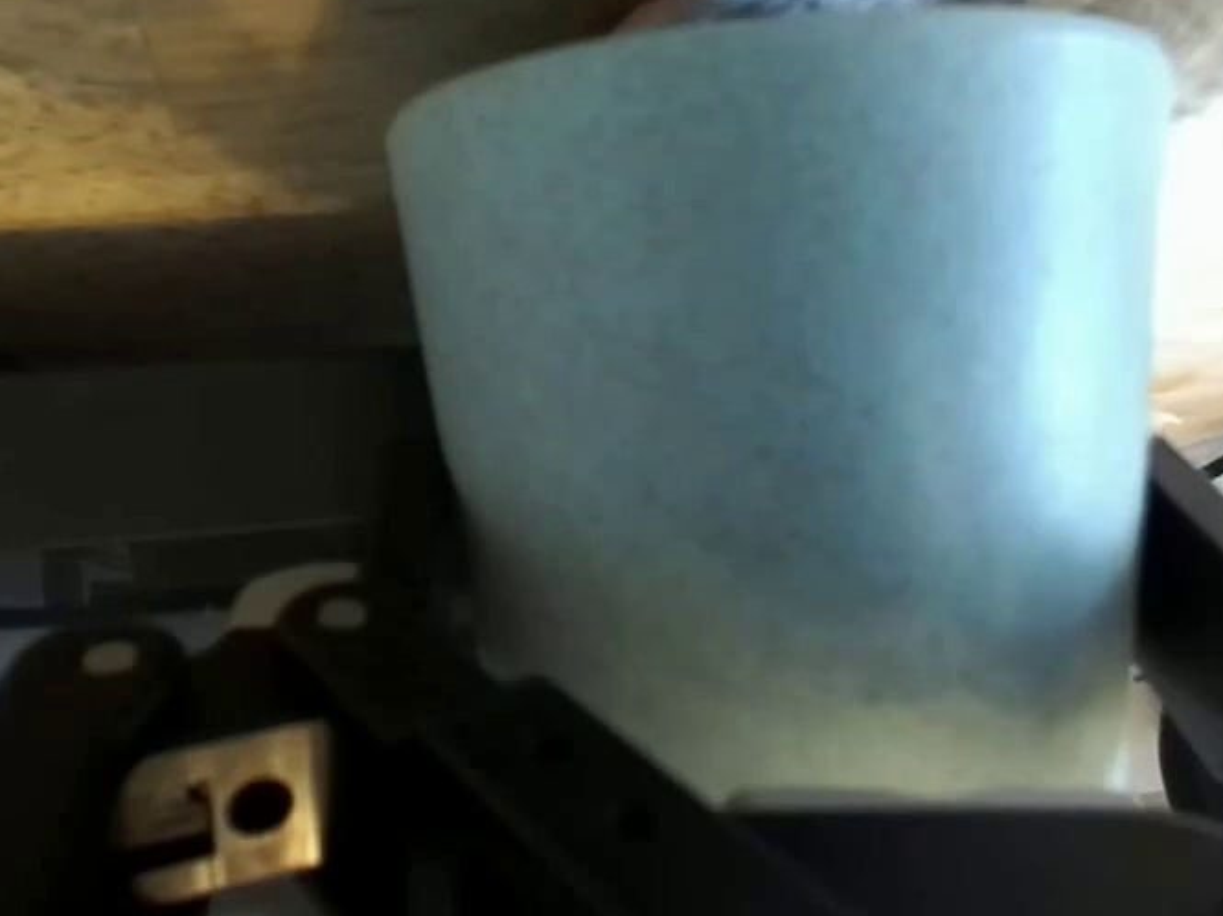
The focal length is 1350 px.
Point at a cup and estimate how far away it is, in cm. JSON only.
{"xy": [793, 332], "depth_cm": 11.6}
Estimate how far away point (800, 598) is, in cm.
12.3
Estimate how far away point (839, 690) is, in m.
0.125
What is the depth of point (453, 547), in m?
0.146
